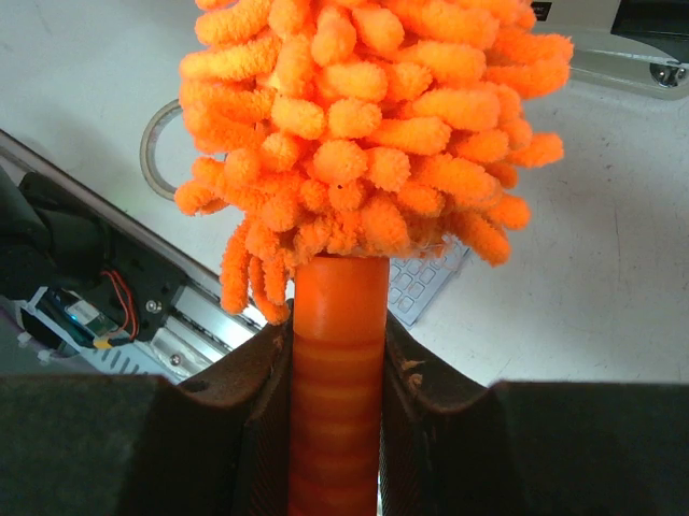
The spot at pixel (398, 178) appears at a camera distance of 3.6 inches.
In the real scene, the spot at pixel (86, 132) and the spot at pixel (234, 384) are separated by 16.4 inches, point to point.
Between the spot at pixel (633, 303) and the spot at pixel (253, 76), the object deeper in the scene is the spot at pixel (633, 303).
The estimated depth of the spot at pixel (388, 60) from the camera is 3.7 inches.
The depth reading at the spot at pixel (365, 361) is 4.3 inches.
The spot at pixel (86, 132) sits 15.8 inches from the camera.
